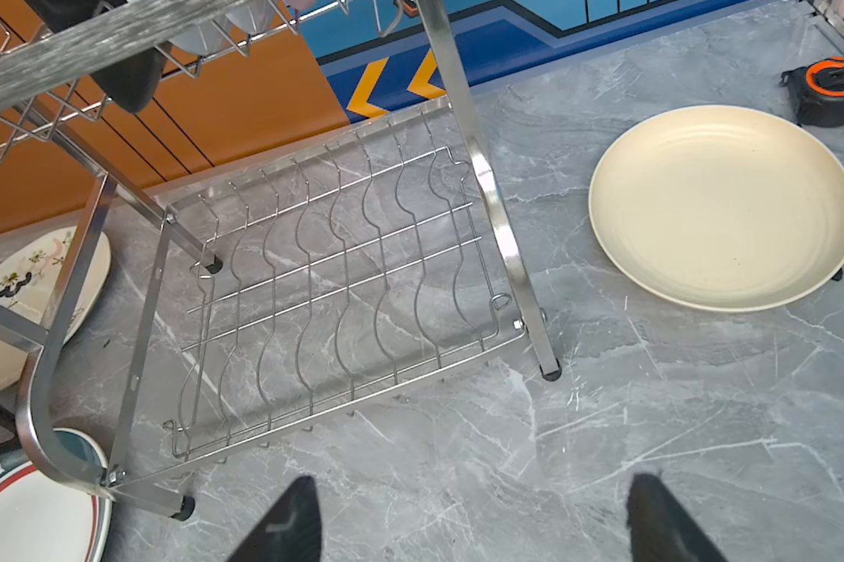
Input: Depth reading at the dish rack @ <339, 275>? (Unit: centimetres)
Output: 49.7
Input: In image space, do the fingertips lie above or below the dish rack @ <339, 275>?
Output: below
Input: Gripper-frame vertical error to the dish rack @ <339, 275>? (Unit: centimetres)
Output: down: 18.7
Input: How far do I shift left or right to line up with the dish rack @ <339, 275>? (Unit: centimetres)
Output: left: 12.8
